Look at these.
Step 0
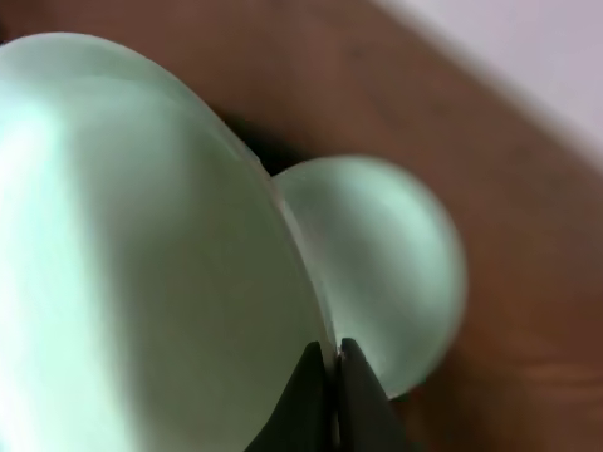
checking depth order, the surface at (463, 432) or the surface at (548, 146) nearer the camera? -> the surface at (463, 432)
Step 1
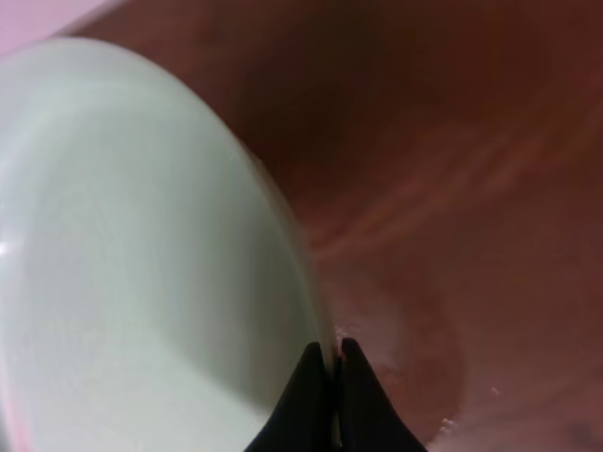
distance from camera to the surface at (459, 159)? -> 33.1 centimetres
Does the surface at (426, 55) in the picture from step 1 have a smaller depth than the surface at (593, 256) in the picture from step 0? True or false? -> true
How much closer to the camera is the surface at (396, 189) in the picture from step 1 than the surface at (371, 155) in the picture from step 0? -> 6.2 centimetres
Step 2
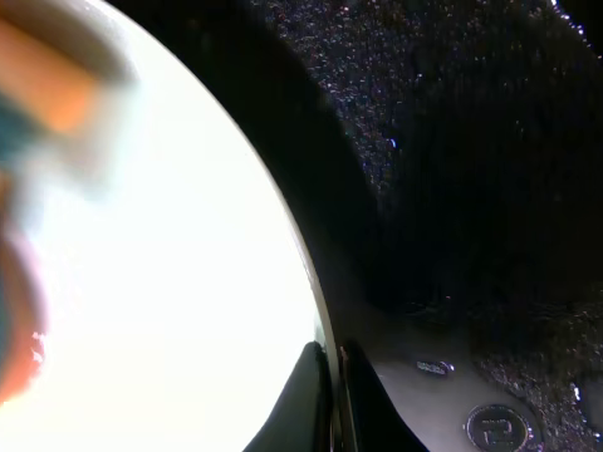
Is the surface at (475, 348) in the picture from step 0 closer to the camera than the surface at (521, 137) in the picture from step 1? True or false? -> false
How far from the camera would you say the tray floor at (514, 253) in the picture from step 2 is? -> 8.5 centimetres
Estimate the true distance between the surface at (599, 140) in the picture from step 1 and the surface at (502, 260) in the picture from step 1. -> 11.9 centimetres
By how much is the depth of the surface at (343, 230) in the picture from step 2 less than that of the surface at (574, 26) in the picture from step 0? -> 32.6 centimetres
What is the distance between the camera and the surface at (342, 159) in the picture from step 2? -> 8.8 centimetres
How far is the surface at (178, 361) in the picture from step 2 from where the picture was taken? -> 10.9 centimetres
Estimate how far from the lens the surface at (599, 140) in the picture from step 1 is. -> 30.3 centimetres
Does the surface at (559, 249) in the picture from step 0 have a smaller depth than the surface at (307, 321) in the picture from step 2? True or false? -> false
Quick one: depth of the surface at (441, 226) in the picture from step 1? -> 33.0 centimetres
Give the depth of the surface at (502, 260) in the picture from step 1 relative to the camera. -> 31.4 centimetres
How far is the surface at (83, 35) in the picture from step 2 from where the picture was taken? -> 9.5 centimetres
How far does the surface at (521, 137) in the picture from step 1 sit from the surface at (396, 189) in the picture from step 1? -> 10.8 centimetres
